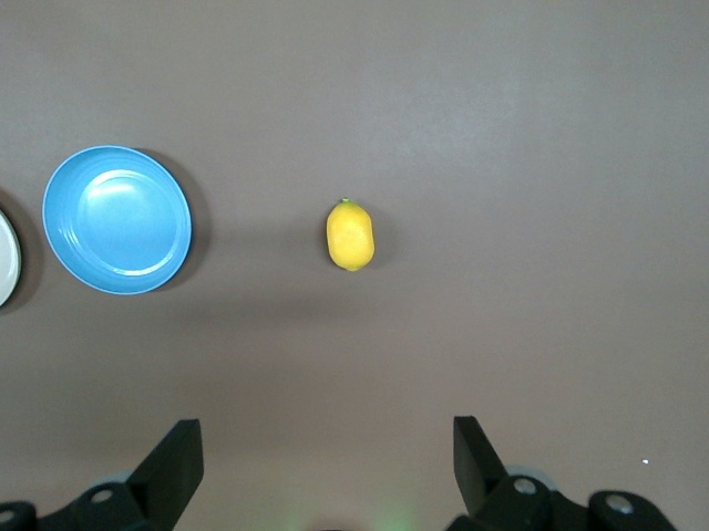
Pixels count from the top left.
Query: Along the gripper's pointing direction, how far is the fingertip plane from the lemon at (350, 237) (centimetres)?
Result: 37.3
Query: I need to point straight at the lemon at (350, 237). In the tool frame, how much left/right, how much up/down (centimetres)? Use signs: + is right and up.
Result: (0.6, 5.4)
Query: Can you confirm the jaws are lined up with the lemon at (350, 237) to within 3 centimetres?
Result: No.
